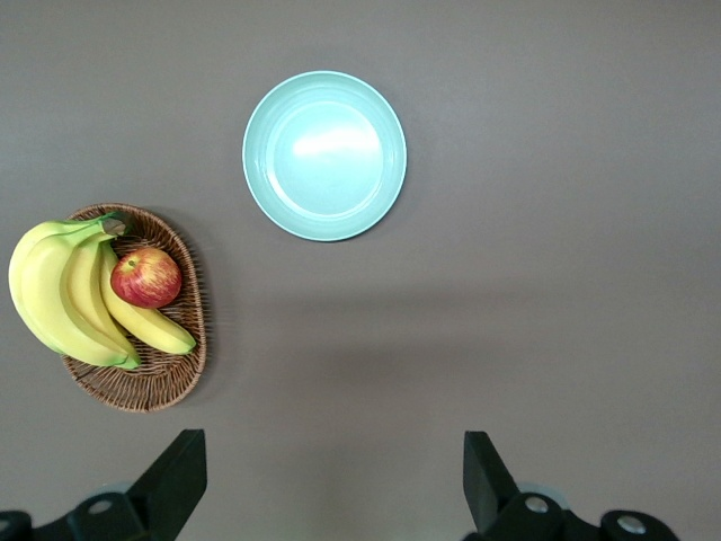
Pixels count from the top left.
<question>Along the viewing direction, how far away is the pale mint plate in inches?</question>
<answer>Approx. 21.3 in</answer>
<question>What's the camera depth reading for the spot at pixel (160, 294) in inches?</question>
<answer>Approx. 20.9 in</answer>
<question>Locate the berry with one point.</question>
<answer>I don't see a berry.</answer>
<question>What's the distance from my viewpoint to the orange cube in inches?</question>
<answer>I can't find the orange cube in this picture.</answer>
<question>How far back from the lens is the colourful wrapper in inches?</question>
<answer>I can't find the colourful wrapper in this picture.</answer>
<question>50 in: is the brown wicker basket farther than that from the camera?</question>
<answer>Nope</answer>
